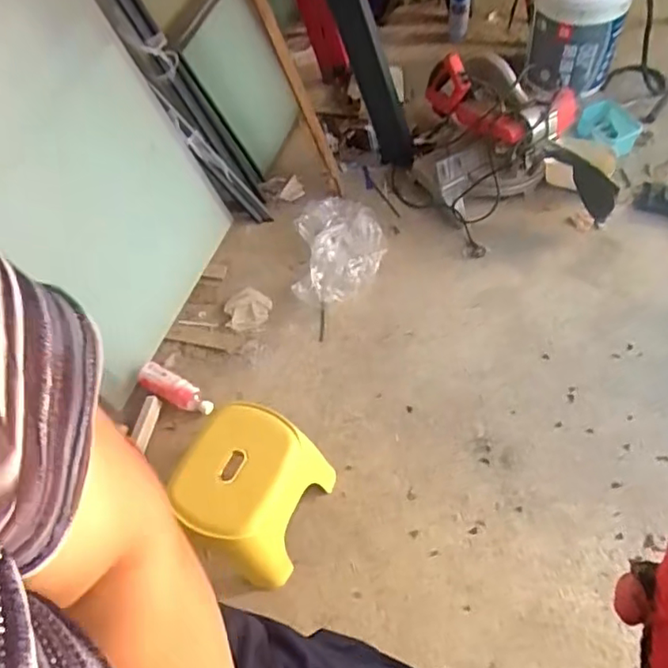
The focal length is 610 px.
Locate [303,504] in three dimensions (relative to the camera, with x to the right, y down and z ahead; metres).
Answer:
(-0.068, 0.380, 1.349)

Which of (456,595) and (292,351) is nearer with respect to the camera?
(456,595)

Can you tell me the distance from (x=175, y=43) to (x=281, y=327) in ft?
2.64

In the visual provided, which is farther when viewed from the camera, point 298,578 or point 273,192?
point 273,192

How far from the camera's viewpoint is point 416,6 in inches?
102.12

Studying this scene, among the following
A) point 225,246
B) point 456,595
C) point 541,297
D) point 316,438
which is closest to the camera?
point 456,595

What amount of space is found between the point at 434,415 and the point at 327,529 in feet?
1.17

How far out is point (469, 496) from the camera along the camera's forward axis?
1.31 m

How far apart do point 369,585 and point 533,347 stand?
0.68 meters

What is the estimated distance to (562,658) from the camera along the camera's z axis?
3.688 ft

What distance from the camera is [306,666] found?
0.53m

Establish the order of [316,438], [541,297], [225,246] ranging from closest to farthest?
[316,438] < [541,297] < [225,246]

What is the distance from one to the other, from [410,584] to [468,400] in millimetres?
437

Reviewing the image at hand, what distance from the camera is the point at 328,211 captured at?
5.490ft

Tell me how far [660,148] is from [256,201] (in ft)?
4.09

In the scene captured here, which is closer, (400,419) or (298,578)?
(298,578)

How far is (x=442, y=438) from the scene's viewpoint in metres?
1.39

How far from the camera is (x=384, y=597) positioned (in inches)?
47.75

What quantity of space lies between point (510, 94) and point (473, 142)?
0.505 ft

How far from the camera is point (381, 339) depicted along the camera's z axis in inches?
60.04

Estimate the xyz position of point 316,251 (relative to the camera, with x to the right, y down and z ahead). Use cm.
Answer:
(-4.3, -20.7, 151.9)

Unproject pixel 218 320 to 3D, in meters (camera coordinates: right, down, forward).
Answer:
(-0.305, -0.034, 1.592)

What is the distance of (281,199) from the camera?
1.82 meters
